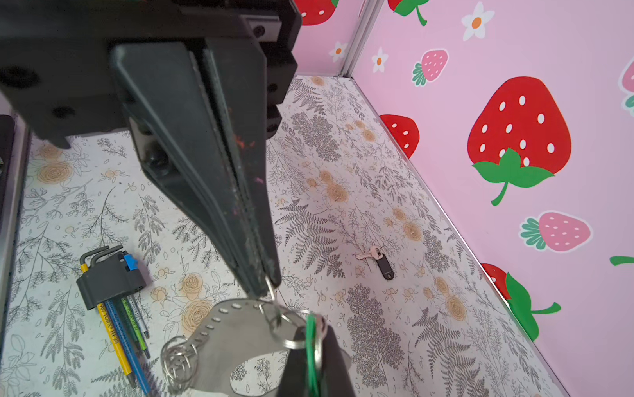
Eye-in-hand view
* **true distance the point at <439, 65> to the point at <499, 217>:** 33.8 centimetres.
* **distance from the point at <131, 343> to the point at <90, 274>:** 9.0 centimetres.
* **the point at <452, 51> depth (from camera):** 56.7 centimetres.
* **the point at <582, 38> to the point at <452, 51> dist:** 21.4 centimetres.
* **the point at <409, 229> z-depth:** 54.7 centimetres.
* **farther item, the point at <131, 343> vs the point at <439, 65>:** The point at <439, 65>.
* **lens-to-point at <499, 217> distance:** 53.8 centimetres.
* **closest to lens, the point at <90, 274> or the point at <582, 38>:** The point at <90, 274>.
